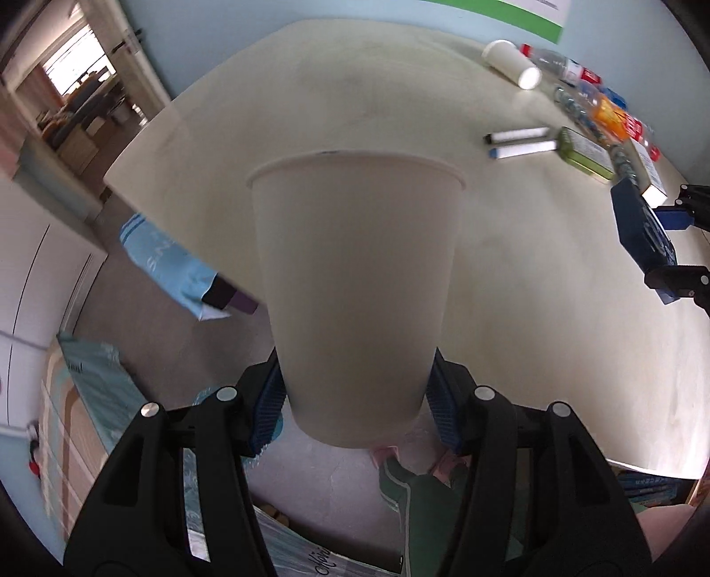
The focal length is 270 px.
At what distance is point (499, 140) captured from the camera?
0.808 feet

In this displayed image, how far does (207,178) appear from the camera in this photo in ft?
1.01

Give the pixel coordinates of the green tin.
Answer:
[584, 153]

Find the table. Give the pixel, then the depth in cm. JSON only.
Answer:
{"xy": [510, 311], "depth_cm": 20.8}

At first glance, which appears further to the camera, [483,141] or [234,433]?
[483,141]

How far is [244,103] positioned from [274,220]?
412mm

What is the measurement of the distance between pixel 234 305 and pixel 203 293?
0.760 feet

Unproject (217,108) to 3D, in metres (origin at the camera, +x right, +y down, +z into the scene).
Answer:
(-0.240, -0.302, 0.359)

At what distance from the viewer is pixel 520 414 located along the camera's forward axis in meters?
0.07

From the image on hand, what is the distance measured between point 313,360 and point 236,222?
255mm

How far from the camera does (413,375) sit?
3.37 inches

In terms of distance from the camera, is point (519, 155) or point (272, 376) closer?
point (272, 376)

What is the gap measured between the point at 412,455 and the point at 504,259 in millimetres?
865

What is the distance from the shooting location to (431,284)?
78 millimetres

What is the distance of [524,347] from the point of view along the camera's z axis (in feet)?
0.65

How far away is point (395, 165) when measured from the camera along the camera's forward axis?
0.06 meters

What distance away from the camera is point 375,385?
8.1cm

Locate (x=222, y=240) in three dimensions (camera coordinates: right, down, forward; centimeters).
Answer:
(-14.8, -4.7, 27.9)

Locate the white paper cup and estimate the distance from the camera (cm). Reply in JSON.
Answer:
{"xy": [355, 289], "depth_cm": 7.1}

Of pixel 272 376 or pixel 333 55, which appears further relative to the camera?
pixel 333 55
